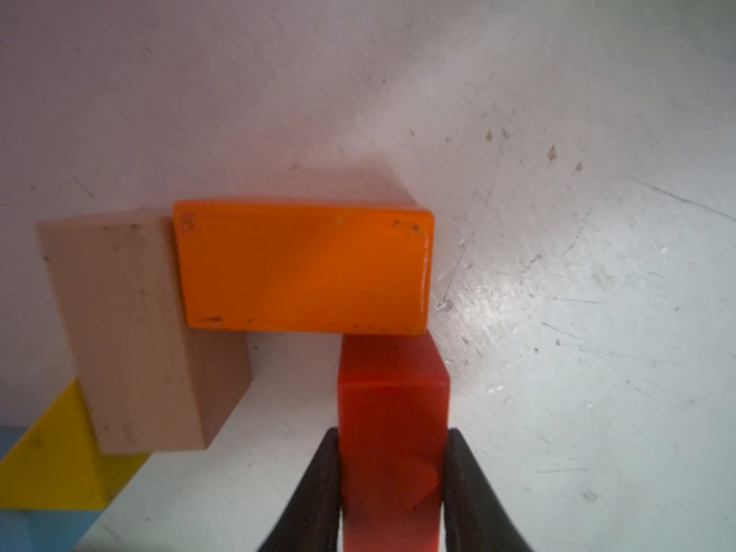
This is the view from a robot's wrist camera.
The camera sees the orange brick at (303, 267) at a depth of 7.4 centimeters.
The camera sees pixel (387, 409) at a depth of 7.7 centimeters.
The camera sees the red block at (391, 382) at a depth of 7.6 centimeters.
